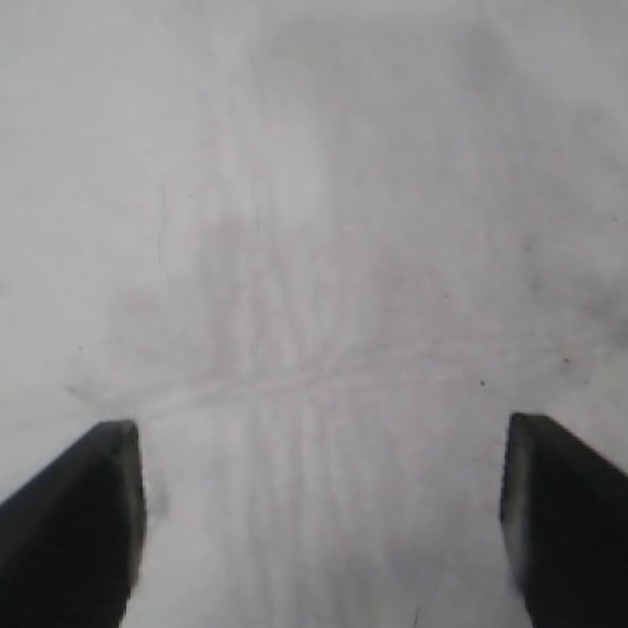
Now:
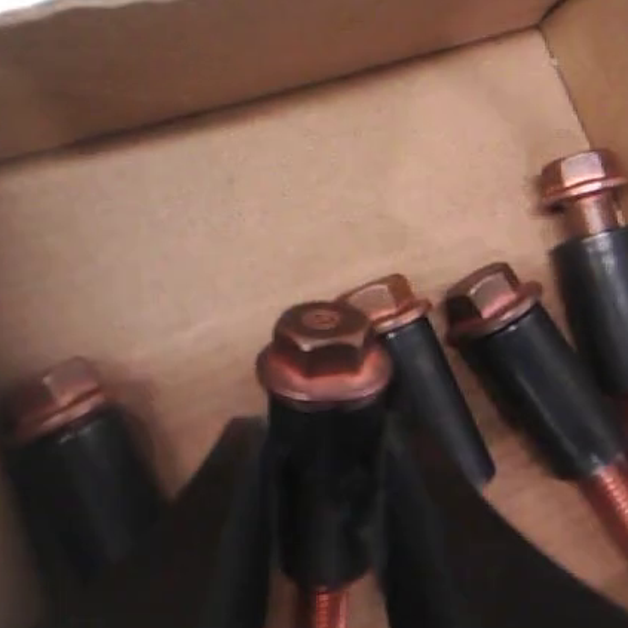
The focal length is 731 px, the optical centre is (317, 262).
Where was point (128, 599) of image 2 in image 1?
on the gripper
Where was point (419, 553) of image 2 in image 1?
on the gripper
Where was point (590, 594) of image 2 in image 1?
on the gripper
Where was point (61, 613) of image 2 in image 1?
on the gripper
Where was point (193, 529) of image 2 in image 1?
on the gripper
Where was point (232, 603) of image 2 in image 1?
on the gripper
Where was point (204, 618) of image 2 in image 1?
on the gripper
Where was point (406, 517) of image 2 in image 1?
on the gripper
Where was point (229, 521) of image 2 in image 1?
on the gripper
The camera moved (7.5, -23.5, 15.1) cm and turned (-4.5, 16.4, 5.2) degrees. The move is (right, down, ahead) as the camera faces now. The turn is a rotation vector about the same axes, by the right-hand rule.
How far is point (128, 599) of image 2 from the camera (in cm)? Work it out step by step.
Match in image 1: it moves with the camera, so can't triangulate
Depth by eye: about 6.9 cm
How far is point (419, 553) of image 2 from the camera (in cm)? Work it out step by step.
Match in image 1: it moves with the camera, so can't triangulate
Depth by eye: about 8.2 cm
